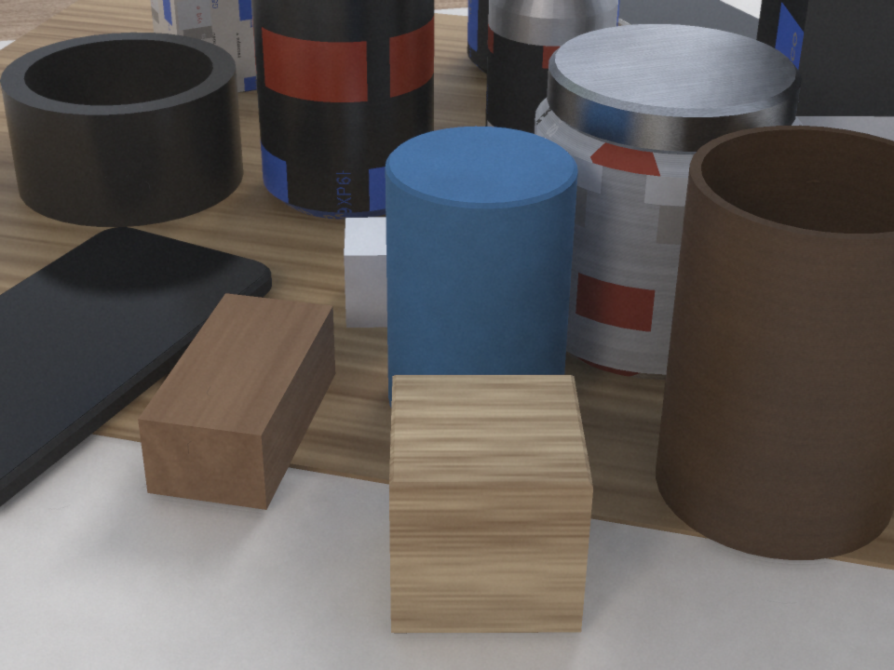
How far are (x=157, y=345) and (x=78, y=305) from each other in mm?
41

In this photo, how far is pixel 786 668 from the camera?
0.35 meters

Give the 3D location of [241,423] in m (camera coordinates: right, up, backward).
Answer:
(-0.058, -0.025, -0.387)

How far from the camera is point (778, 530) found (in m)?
0.38

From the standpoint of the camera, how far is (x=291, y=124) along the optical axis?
0.53 m

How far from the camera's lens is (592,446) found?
425 mm

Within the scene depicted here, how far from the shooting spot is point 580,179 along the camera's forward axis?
42.7 centimetres

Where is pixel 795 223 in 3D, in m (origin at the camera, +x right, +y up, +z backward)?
(0.102, 0.032, -0.400)

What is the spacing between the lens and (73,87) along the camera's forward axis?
59.4cm

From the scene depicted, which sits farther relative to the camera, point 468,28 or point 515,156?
point 468,28

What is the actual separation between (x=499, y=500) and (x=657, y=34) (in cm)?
20.0

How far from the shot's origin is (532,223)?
38.6 cm

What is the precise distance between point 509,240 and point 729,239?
0.07 meters

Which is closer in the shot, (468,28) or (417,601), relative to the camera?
(417,601)

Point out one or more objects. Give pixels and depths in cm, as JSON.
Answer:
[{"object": "cube", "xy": [488, 504], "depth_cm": 33.3}, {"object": "mug", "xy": [783, 344], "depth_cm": 34.6}]

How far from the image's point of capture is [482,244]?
0.39m

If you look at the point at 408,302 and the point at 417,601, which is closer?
the point at 417,601

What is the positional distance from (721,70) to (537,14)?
0.396 feet
